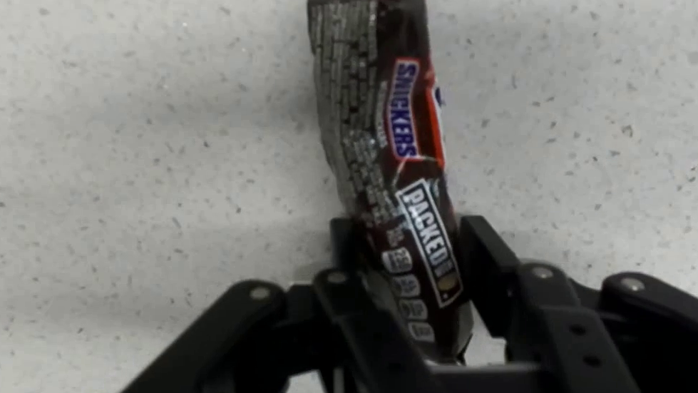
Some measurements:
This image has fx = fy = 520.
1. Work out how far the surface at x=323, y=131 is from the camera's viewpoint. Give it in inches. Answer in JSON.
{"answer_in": 6}
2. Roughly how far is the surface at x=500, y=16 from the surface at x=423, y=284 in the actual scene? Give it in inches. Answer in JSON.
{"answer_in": 3}
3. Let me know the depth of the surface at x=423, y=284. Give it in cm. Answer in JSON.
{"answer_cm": 14}
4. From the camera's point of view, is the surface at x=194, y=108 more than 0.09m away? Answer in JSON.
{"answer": true}
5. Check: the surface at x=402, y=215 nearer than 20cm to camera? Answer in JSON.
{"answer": true}
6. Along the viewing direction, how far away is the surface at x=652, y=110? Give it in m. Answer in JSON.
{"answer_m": 0.16}
